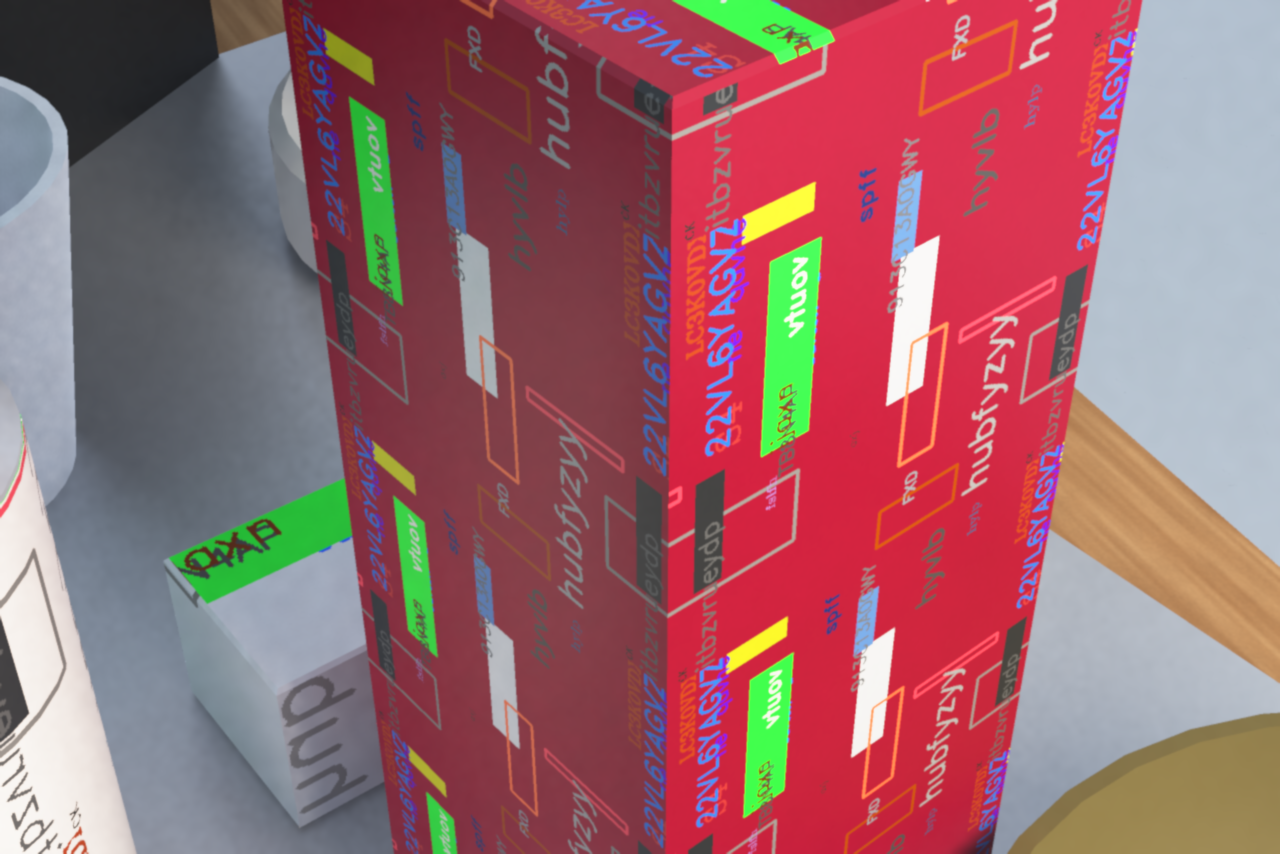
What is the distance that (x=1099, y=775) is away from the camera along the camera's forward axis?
307 millimetres

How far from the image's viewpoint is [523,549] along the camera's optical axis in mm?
235

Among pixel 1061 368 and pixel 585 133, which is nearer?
pixel 585 133

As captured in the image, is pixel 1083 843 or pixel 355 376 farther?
pixel 1083 843

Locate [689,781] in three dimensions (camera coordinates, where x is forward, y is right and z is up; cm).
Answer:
(23.4, 0.6, -4.4)

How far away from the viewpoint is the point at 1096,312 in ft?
6.713

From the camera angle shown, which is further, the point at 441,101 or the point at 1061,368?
the point at 1061,368

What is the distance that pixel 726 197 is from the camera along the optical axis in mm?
184

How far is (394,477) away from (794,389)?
0.071m

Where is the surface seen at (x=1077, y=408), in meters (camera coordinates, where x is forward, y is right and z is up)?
(0.455, 0.105, 0.004)

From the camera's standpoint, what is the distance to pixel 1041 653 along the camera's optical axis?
389mm

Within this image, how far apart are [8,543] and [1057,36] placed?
14.8 cm

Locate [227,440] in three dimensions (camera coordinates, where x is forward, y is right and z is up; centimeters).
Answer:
(44.4, -9.6, -0.3)

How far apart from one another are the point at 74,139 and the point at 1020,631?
1.173 ft

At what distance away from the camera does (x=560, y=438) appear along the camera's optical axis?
215mm

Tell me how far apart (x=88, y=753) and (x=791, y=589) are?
0.394ft

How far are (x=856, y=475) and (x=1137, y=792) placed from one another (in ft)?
0.379

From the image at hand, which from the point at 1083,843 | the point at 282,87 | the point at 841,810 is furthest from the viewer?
the point at 282,87

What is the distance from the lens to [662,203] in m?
0.180

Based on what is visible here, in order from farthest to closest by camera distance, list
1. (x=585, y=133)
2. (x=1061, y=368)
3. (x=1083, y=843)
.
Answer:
1. (x=1083, y=843)
2. (x=1061, y=368)
3. (x=585, y=133)

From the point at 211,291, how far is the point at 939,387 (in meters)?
0.303

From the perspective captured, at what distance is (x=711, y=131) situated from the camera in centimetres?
17.8

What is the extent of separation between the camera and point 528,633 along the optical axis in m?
0.244
